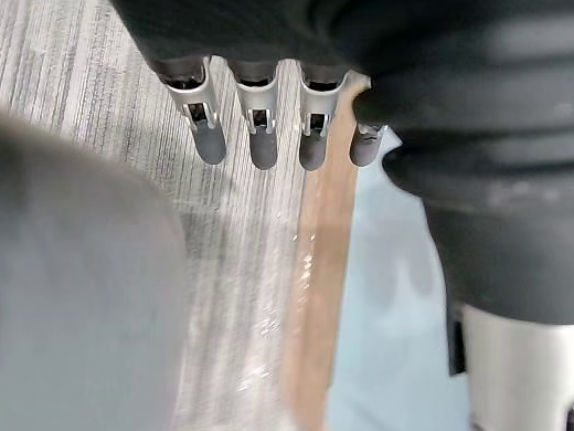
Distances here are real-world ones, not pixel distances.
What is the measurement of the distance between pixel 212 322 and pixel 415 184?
1.694 ft

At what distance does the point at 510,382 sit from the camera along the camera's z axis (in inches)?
2.33

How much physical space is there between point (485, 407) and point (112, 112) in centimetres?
55.1

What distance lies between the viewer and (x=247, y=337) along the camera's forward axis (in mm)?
544

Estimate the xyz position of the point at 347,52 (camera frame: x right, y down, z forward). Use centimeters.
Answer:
(1.2, -3.2, 6.5)

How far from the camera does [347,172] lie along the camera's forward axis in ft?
1.701

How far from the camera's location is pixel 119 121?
49.6 centimetres

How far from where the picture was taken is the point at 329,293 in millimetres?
521

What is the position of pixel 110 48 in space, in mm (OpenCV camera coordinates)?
(-255, -242, 495)

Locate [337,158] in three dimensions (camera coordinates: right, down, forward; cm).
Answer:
(8.3, -9.4, 55.0)

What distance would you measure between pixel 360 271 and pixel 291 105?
1.010ft

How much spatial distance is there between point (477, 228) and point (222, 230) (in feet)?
1.636

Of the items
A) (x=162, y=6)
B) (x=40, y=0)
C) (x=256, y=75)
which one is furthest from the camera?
(x=40, y=0)

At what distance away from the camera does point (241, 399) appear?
0.538 metres

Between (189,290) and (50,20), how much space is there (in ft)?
1.396

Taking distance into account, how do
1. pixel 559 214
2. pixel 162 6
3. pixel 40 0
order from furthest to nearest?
1. pixel 40 0
2. pixel 162 6
3. pixel 559 214

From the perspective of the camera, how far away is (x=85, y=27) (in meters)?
0.487

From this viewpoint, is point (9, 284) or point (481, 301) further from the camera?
point (9, 284)

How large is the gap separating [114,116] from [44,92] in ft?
0.290

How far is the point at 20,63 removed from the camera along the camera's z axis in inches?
18.18

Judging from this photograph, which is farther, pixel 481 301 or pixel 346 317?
pixel 346 317

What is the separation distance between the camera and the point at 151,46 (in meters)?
0.089
